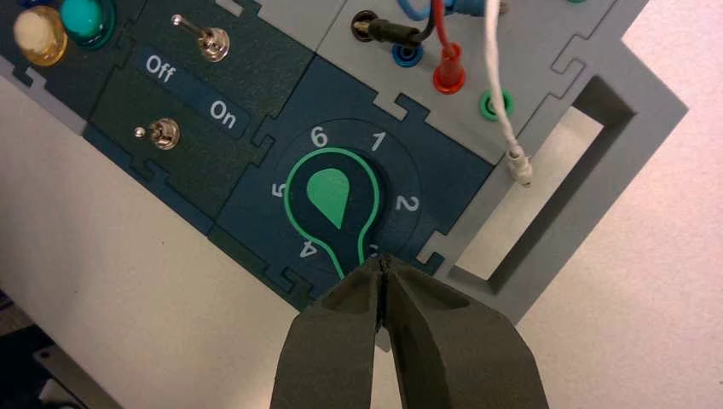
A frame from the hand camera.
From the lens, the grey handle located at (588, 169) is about 6in away.
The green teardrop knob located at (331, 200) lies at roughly 6in from the camera.
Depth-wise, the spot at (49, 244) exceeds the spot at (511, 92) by 7in.
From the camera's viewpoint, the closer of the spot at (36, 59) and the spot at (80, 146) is the spot at (36, 59).
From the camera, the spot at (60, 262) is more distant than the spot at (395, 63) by 6in.
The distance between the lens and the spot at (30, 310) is 13in.
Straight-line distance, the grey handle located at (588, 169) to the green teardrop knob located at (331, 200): 4in.
